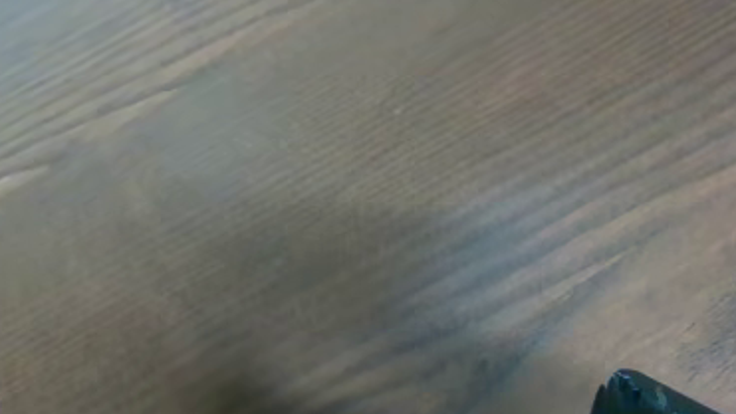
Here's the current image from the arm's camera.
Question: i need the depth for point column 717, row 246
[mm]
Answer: I'd estimate 209 mm.

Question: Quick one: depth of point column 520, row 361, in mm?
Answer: Around 203 mm.

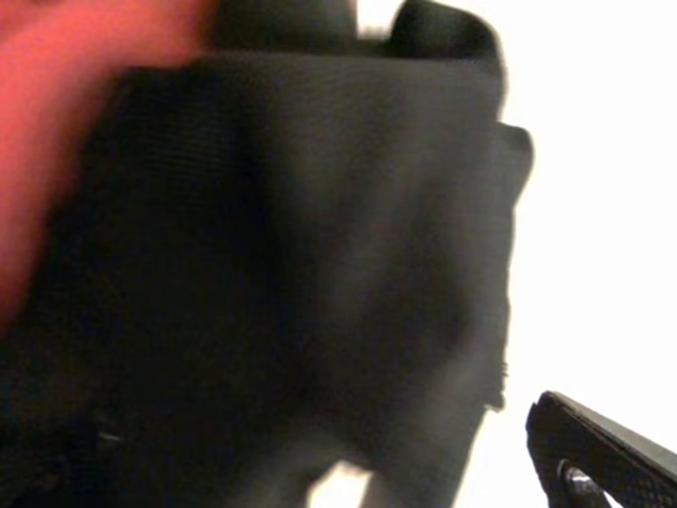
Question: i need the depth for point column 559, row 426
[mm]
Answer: I'd estimate 87 mm.

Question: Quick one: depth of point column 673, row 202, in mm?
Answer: Around 332 mm.

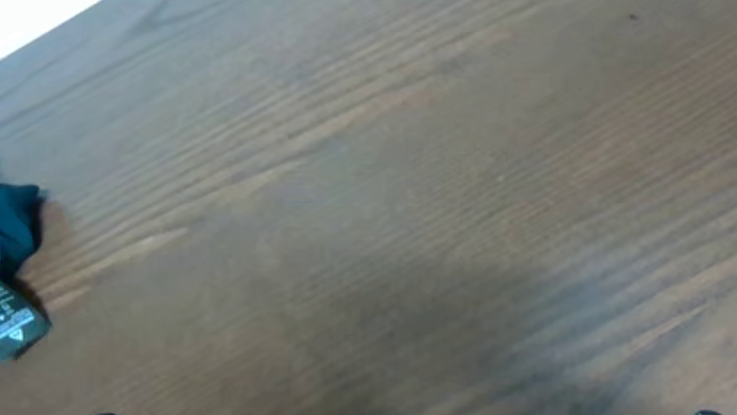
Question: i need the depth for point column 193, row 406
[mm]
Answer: I'd estimate 248 mm.

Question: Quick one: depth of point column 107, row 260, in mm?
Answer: Around 328 mm.

